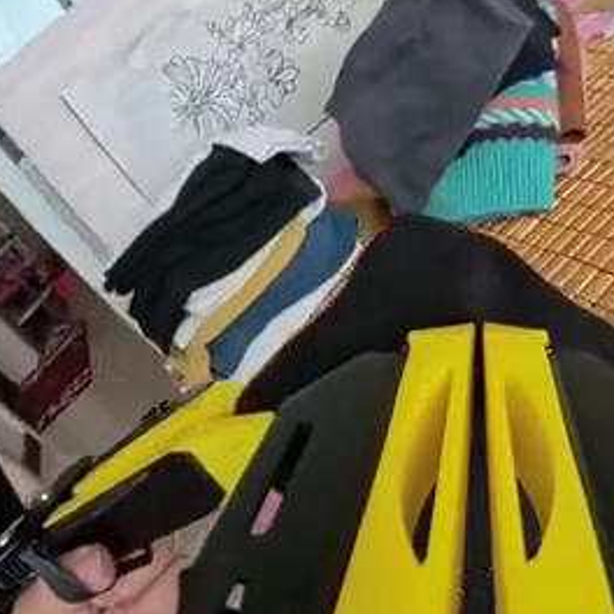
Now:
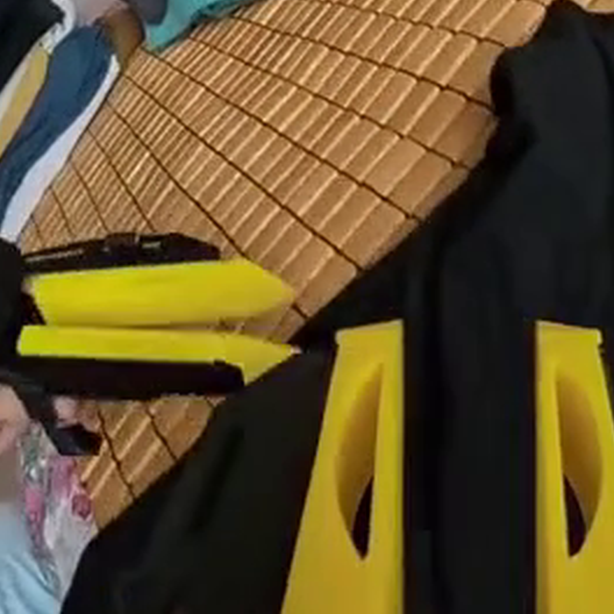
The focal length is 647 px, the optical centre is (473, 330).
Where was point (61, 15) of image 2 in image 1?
[318, 193]
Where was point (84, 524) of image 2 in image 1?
hidden
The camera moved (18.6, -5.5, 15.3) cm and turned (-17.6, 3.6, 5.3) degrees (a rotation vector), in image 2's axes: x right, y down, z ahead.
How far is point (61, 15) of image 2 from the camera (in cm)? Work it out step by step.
Same point in image 1: (318, 193)
Lens distortion: too large to triangulate
Depth ~ 61.8 cm
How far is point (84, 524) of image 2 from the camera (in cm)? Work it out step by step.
Same point in image 1: hidden, so can't triangulate
Depth ~ 37.2 cm
